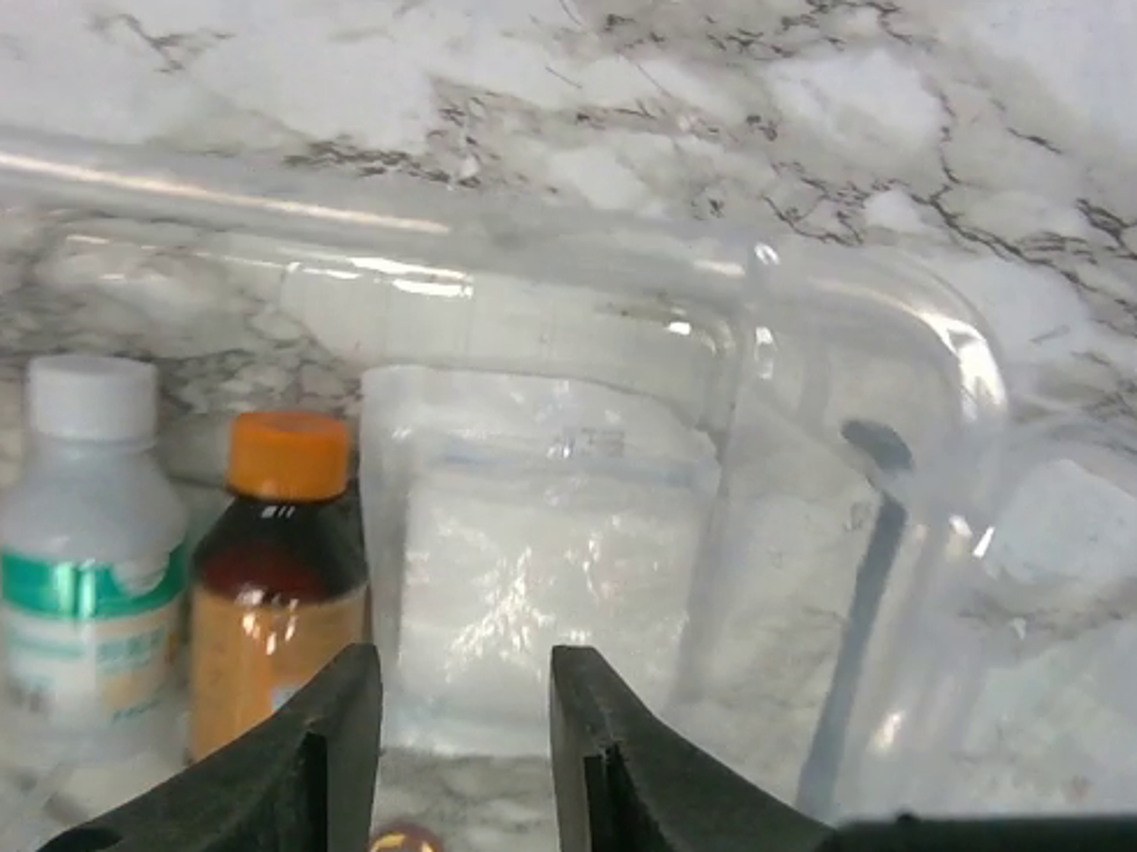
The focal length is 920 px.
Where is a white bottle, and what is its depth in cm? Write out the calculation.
Position in the image: (93, 521)
Opposite edges: (90, 356), (90, 760)
Span in the image = 760 - 356 = 404 px
Actual span ≈ 10.1 cm
Depth = focal length · actual span / span in the image = 920 · 10.1 / 404 = 23.0 cm
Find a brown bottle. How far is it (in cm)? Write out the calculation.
Position in the image: (279, 565)
Opposite edges: (193, 586), (365, 586)
Span in the image = 365 - 193 = 172 px
Actual span ≈ 4.1 cm
Depth = focal length · actual span / span in the image = 920 · 4.1 / 172 = 21.9 cm
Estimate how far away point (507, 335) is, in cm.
24.0
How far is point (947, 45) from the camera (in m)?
0.21
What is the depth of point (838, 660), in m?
0.26
